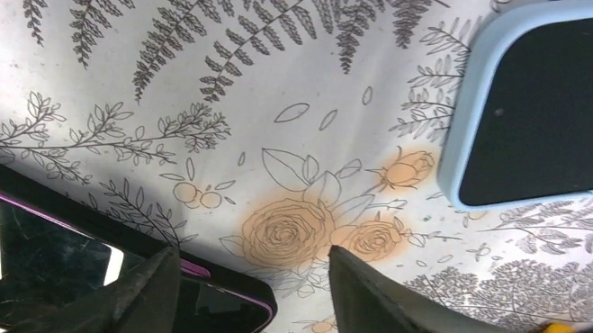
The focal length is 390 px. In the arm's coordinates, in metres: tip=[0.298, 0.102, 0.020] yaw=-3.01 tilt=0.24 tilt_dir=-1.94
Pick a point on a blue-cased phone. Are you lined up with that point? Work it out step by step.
Blue-cased phone: pixel (552, 110)
Spot straight below the gripper: (248, 224)
Gap right in the image ≈ 0.104 m
Gap up in the image ≈ 0.051 m
Image right, in the arm's axes = (cos(yaw), sin(yaw)) = (cos(-3.01), sin(-3.01)) = (-0.991, -0.131)
Image up, in the arm's axes = (-sin(yaw), cos(yaw)) = (0.131, -0.991)
Move = gap right · image right + gap up · image up = 0.104 · (-0.991, -0.131) + 0.051 · (0.131, -0.991) = (-0.096, -0.064) m
Target = tip + move = (0.298, 0.102) + (-0.096, -0.064) = (0.202, 0.038) m
Distance to move = √((-0.096)² + (-0.064)²) = 0.115 m
Lined up (within 0.02 m)? 0.115 ≥ 0.02, so no
